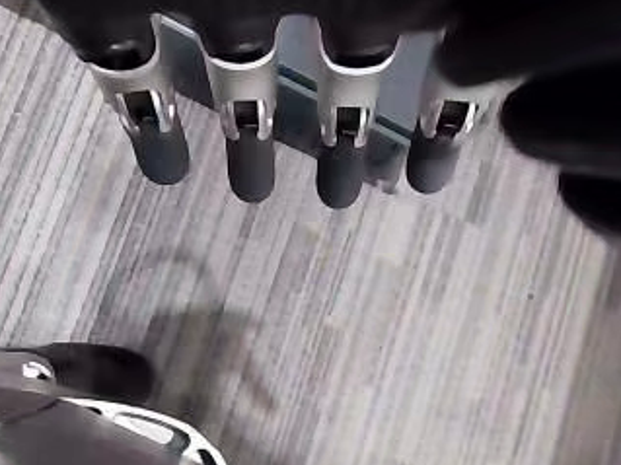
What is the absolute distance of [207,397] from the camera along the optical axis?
1.796ft

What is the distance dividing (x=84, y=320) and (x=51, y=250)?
0.224 ft

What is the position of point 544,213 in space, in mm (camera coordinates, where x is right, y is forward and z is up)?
(264, 678, 20)

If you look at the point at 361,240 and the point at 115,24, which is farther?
the point at 361,240

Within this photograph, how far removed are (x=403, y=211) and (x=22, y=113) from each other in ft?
1.216

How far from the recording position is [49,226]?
54.0 cm

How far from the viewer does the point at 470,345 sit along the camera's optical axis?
0.627 meters

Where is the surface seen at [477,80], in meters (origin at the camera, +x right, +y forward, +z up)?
(0.022, 0.080, 0.019)

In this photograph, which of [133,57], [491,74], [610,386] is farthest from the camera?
[610,386]

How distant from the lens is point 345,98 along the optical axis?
0.151 m

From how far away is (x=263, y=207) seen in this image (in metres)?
0.595

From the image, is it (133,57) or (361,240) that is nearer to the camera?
(133,57)

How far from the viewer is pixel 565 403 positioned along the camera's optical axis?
651mm

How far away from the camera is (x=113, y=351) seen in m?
0.532

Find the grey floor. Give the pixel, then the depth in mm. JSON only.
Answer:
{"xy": [458, 413], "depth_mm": 611}

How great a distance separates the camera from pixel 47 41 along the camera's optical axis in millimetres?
570

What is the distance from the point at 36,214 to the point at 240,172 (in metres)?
0.424

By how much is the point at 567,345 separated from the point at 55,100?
1.922 ft
